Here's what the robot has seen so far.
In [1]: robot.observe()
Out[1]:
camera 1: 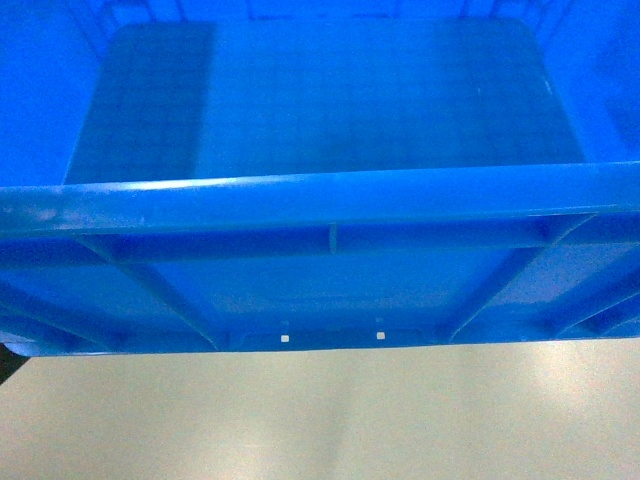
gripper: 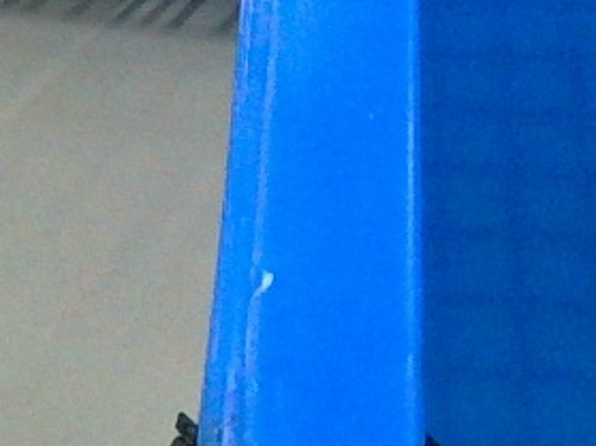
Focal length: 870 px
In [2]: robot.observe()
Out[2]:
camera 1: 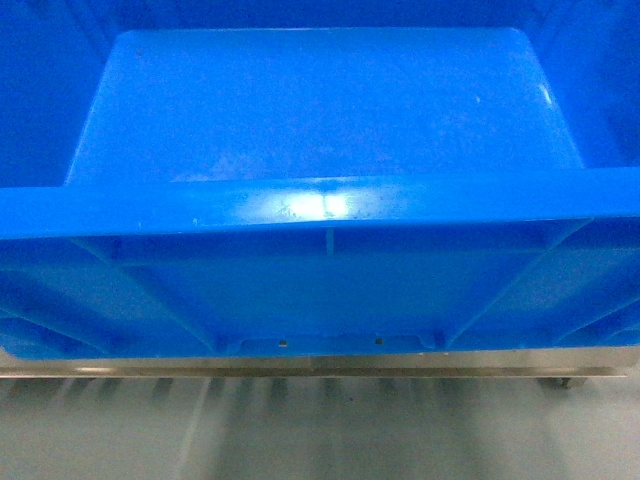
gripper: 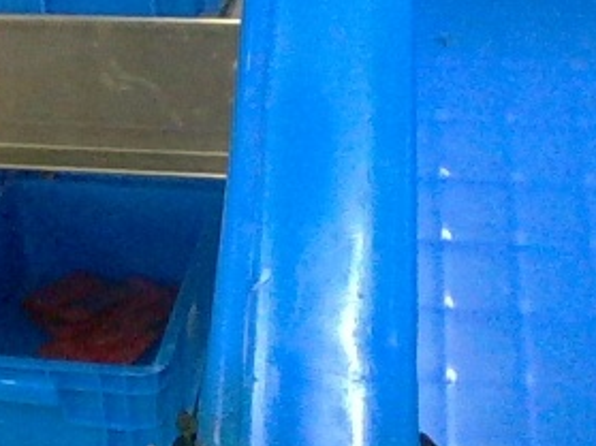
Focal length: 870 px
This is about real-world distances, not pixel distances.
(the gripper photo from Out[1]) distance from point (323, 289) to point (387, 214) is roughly 10 millimeters
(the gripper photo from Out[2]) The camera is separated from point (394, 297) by 82 millimeters.
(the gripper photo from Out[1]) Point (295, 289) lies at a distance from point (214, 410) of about 16 millimeters.
